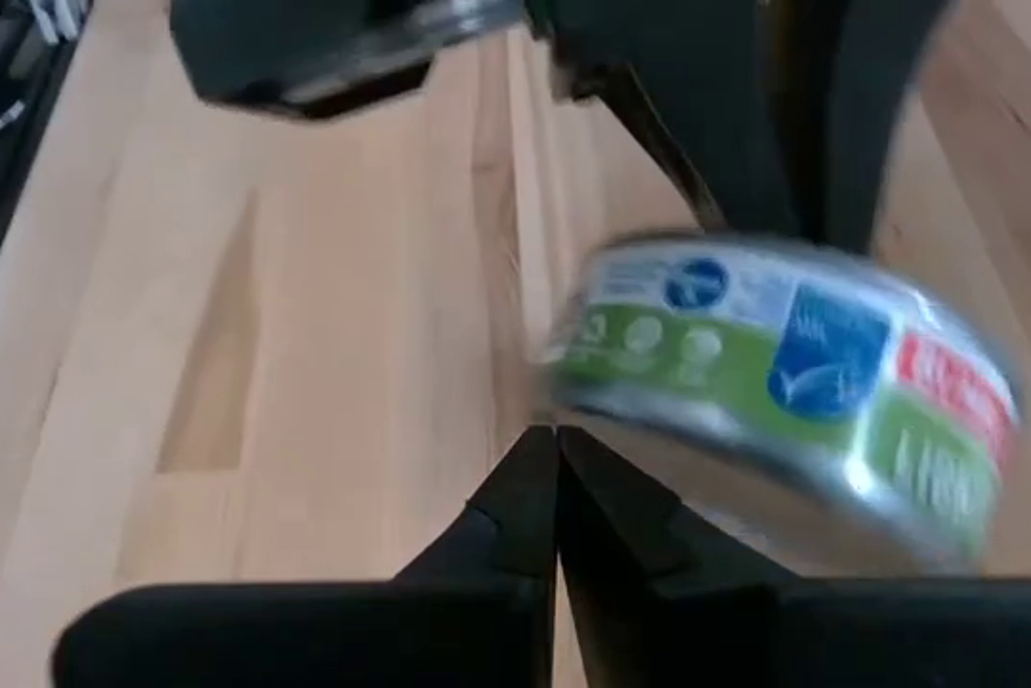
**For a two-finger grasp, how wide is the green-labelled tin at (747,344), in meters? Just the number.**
0.044

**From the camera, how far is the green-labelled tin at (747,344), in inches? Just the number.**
3.4

